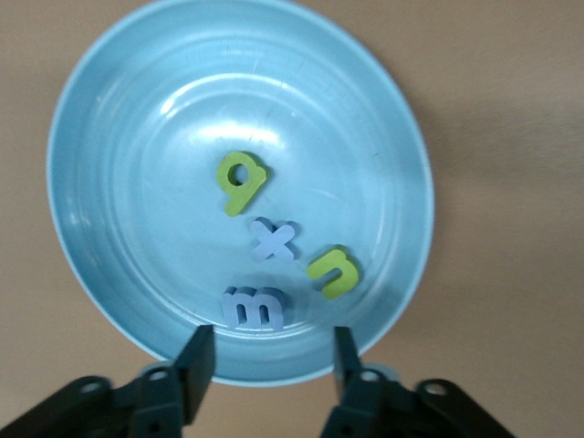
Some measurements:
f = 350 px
Operator: Report the point-to-point distance between the blue plate at column 119, row 182 and the spot at column 213, row 251. Answer in a sentence.
Robot: I get 66 millimeters.
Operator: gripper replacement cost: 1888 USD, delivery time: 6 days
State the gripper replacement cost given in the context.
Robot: 1888 USD
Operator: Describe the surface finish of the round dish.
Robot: smooth and shiny, with concentric rings
Operator: Check the photo: how much farther is the spot at column 213, row 251 than the spot at column 381, row 141? Tell me briefly.
Robot: Estimated 43 millimeters.
Operator: Give me the depth of the spot at column 332, row 226. Tell me briefly.
Robot: Looks like 187 millimeters.
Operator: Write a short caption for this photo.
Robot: Four green and purple letter shapes lie in a light blue dish in front of a black gripper.
Operator: Report the depth value at the blue plate at column 119, row 182. Tell me briefly.
Robot: Estimated at 200 millimeters.
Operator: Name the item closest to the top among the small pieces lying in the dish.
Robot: a green letter shaped like a 9 or q
